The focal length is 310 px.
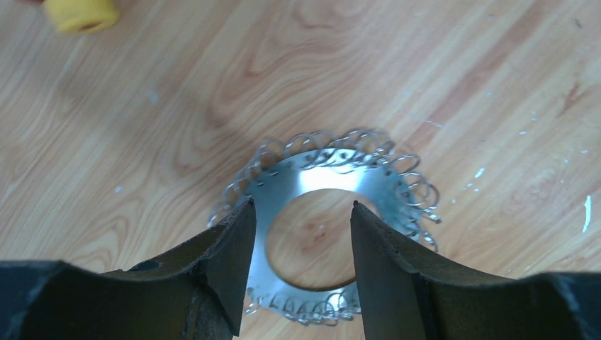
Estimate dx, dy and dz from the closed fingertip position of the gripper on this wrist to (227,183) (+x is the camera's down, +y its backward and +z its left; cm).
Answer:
(-1.0, -4.9, 4.9)

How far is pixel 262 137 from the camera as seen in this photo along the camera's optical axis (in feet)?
0.625

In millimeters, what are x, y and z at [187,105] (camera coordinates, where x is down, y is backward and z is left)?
(-40, -179, 69)

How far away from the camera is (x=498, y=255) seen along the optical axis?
24.4 centimetres

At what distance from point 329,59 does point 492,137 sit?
0.125m

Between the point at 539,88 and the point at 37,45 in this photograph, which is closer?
the point at 37,45

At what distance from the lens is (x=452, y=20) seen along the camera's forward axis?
0.177 meters

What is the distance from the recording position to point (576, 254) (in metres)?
0.253

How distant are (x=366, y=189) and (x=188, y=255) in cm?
14.6

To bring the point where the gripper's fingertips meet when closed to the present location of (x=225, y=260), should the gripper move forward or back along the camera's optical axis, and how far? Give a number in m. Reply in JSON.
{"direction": "back", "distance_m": 0.061}

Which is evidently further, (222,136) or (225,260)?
(222,136)

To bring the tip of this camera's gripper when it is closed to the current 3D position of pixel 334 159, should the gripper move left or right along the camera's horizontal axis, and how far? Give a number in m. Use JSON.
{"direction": "right", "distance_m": 0.020}

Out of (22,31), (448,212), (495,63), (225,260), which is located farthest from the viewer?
(448,212)

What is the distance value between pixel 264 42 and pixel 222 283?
135 mm

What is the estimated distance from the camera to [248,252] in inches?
4.94

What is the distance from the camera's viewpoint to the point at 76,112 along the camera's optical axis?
0.570ft

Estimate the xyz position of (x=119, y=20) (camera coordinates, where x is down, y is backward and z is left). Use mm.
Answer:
(-81, -160, 99)

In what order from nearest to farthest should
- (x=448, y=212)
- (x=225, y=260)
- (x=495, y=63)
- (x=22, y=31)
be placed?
(x=225, y=260) < (x=22, y=31) < (x=495, y=63) < (x=448, y=212)

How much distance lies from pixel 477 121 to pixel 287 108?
0.413 feet

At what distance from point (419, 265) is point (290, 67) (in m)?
0.136

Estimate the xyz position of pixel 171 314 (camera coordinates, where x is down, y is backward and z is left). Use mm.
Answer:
(26, -54, 24)

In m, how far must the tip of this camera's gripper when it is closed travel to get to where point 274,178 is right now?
0.054

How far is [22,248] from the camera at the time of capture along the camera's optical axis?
200mm

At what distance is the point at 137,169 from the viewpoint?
18.9 cm

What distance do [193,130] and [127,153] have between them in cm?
4.3

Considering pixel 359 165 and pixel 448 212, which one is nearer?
pixel 359 165

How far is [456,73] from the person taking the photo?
0.189m
